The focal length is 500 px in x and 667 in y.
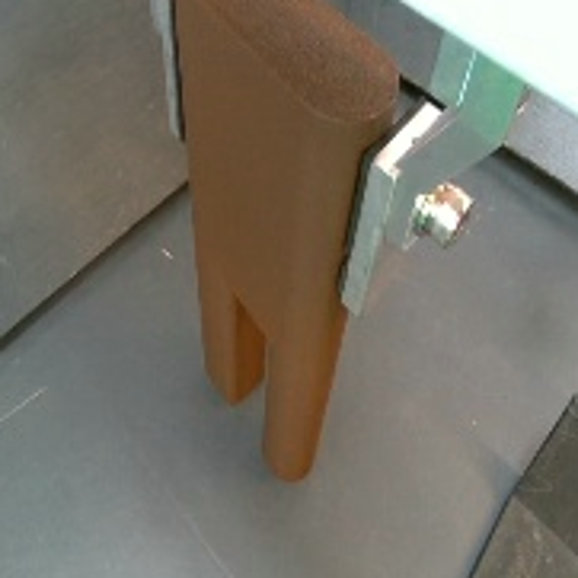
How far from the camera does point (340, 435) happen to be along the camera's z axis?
0.235 metres

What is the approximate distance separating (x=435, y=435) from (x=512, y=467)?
1.35 inches

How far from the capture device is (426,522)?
0.219 m

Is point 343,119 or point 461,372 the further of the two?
point 461,372

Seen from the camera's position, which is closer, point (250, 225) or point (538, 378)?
point (250, 225)

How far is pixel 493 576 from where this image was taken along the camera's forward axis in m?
0.205

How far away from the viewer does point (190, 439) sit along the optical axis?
22.8 centimetres

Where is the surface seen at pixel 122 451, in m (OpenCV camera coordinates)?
(-0.076, 0.056, 0.222)

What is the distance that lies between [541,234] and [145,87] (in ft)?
0.773

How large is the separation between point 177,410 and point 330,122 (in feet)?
0.515

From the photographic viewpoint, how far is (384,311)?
269mm

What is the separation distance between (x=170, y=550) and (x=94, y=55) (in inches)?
7.52

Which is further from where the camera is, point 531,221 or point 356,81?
point 531,221

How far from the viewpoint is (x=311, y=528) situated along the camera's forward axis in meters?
0.214

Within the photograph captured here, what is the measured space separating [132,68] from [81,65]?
2.8cm

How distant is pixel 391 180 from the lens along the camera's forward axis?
0.108 metres

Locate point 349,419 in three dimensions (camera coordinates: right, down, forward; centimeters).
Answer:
(2.8, 4.6, 23.9)

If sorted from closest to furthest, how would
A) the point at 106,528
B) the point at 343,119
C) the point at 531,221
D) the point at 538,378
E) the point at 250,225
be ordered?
1. the point at 343,119
2. the point at 250,225
3. the point at 106,528
4. the point at 538,378
5. the point at 531,221

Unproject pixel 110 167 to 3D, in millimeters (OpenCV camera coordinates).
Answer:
(-97, -50, 264)

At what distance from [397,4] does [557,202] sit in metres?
0.143

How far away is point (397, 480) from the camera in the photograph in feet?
0.744

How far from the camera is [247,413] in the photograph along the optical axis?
23.6 centimetres

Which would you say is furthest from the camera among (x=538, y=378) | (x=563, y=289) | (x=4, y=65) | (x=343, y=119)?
(x=563, y=289)
